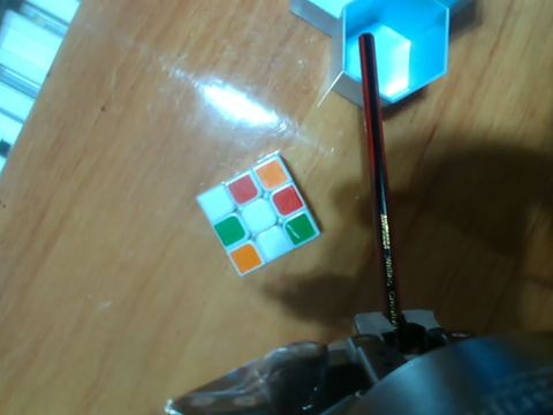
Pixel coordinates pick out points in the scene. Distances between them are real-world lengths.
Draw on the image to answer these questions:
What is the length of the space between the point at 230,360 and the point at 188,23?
9.21 inches

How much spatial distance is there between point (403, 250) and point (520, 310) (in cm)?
9.6

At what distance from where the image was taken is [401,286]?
1.206ft

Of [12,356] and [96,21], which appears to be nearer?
[96,21]

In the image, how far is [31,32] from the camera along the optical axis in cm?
35.5

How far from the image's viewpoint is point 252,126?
1.172ft

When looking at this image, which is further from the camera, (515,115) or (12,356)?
(12,356)

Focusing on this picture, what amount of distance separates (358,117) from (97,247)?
0.660ft

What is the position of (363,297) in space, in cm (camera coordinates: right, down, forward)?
(6.2, 6.5, 36.9)

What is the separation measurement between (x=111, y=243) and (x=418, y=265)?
216 millimetres

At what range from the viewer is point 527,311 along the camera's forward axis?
36.9 centimetres

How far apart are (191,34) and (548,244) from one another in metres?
0.29

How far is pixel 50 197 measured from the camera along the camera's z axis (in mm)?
365

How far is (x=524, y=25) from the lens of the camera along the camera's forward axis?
0.35 m

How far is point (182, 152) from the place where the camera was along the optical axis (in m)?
0.36

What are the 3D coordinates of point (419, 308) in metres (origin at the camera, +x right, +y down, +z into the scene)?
(0.104, 0.073, 0.373)

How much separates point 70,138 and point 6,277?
0.11m

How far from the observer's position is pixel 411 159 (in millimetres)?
358

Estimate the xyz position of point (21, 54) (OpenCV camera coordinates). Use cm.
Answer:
(-16.9, -10.1, 35.7)

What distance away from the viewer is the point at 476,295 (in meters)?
0.37
